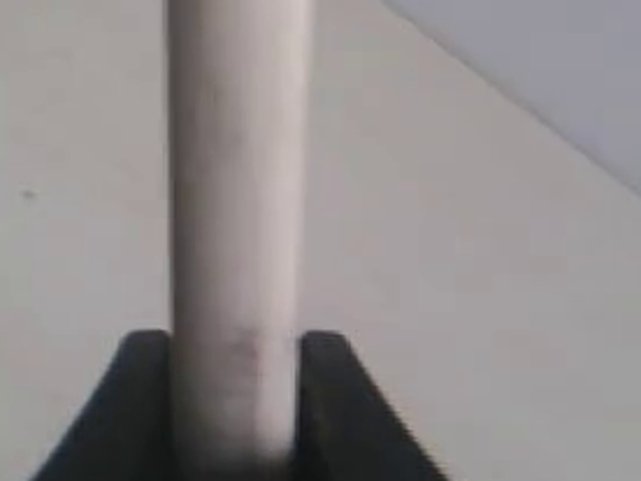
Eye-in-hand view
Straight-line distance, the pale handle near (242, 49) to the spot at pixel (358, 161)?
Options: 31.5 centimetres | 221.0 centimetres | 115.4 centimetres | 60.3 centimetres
31.5 centimetres
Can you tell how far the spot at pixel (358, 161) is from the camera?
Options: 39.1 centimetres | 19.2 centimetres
39.1 centimetres
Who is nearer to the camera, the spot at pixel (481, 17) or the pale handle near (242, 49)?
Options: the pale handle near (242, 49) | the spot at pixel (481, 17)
the pale handle near (242, 49)
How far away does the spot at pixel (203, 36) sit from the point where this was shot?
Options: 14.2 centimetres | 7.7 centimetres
7.7 centimetres
